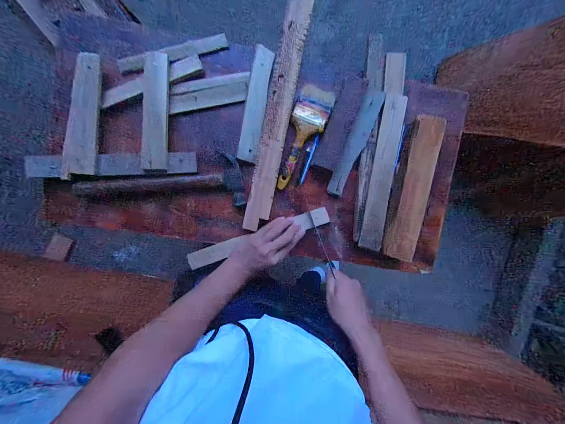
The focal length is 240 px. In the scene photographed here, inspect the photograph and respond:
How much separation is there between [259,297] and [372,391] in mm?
232

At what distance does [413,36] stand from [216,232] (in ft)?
1.737

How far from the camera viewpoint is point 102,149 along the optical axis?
42.8cm

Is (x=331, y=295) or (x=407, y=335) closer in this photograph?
(x=407, y=335)

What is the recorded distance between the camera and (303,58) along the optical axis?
445 mm

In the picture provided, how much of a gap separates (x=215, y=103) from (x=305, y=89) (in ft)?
0.565

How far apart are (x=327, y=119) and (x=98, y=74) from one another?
420mm

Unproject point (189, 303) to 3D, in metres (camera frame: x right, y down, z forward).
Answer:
(-0.143, 0.141, 0.366)

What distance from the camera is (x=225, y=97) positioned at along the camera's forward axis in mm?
448

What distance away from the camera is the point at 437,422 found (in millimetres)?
324

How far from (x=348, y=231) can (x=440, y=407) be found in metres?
0.290

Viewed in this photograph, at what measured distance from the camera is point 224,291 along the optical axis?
402 millimetres

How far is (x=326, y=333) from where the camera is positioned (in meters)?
0.432

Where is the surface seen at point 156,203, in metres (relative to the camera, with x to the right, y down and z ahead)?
(-0.235, -0.016, 0.445)

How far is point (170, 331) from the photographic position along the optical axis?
331 mm

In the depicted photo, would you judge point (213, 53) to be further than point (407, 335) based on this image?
Yes

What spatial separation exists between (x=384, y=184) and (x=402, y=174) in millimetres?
39

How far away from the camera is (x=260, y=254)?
17.49 inches

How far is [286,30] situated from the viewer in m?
0.435

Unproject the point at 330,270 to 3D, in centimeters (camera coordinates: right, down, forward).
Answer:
(9.5, 11.7, 47.4)
